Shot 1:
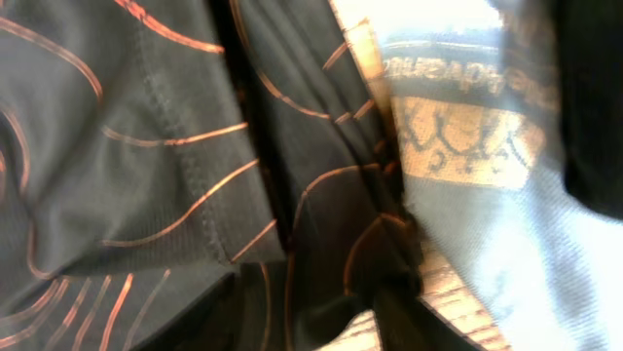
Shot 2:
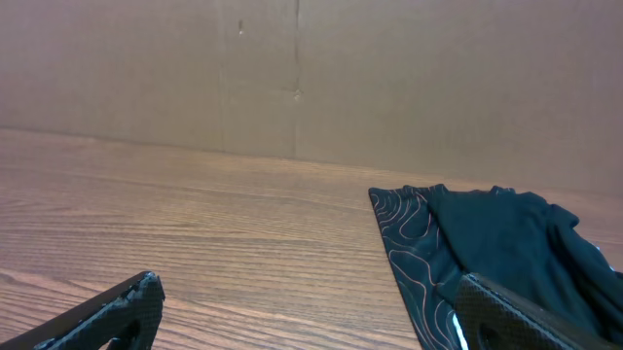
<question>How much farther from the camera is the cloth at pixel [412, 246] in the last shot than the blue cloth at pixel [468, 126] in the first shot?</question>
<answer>33.3 centimetres</answer>
